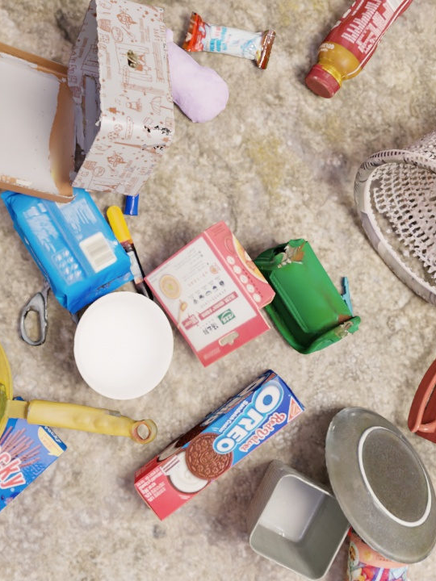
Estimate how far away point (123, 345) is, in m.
0.803
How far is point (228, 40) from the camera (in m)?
0.866
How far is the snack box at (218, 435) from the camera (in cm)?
85.0
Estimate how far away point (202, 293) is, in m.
0.809
